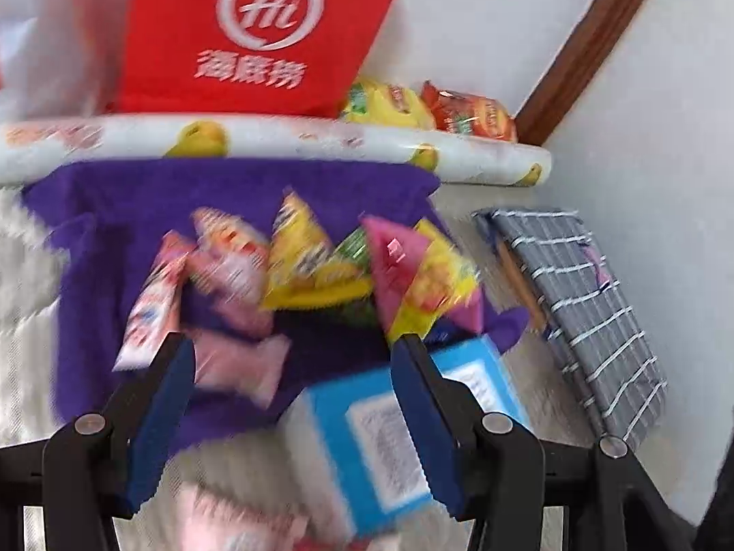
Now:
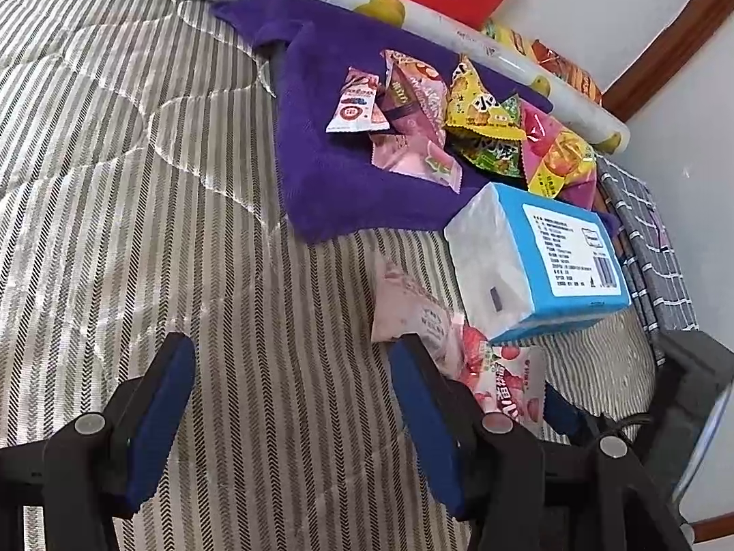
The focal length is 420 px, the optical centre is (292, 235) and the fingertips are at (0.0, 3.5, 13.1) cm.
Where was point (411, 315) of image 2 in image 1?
[220, 549]
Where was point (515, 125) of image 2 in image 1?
[356, 276]
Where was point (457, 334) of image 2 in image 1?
[290, 546]
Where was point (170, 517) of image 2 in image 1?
out of view
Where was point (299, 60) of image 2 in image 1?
[83, 274]
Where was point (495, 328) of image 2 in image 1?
[331, 536]
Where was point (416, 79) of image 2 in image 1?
[217, 260]
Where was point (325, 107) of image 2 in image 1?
[116, 331]
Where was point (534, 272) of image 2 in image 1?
[357, 491]
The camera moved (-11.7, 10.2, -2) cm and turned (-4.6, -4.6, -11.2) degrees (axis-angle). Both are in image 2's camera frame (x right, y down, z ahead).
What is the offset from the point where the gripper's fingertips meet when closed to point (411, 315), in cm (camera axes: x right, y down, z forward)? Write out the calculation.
Match in image 1: (220, 549)
Lens distortion: too large to triangulate
Depth ≈ 21.3 cm
Right of the camera ≈ 6.3 cm
Down from the camera ≈ 4.2 cm
Offset = (right, down, depth) - fingertips = (6.3, 4.2, 21.3) - (0.0, 3.5, 13.1) = (6.3, 0.7, 8.2) cm
Would the fingertips close on that exact spot? no
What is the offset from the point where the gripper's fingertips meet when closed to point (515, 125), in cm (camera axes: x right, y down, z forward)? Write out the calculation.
Match in image 1: (356, 276)
Lens distortion: too large to triangulate
Depth ≈ 29.0 cm
Right of the camera ≈ 17.6 cm
Down from the camera ≈ -8.6 cm
Offset = (right, down, depth) - fingertips = (17.6, -8.6, 29.0) - (0.0, 3.5, 13.1) = (17.6, -12.1, 15.9) cm
Would the fingertips close on that exact spot? no
